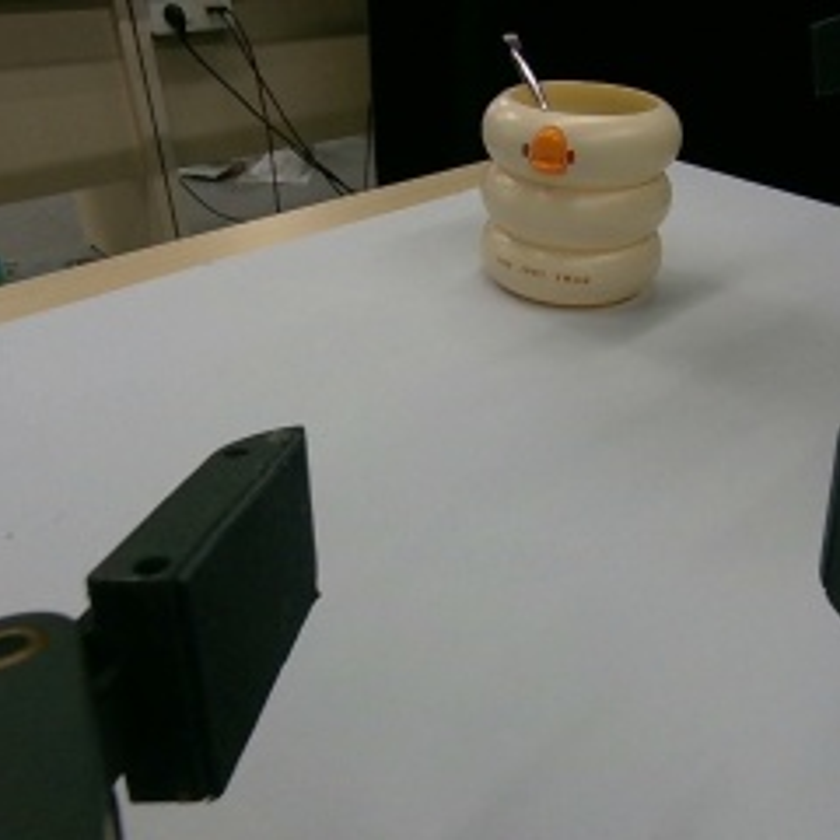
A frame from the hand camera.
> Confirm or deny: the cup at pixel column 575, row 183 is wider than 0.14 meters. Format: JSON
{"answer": false}
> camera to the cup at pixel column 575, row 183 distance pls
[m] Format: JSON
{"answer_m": 0.369}
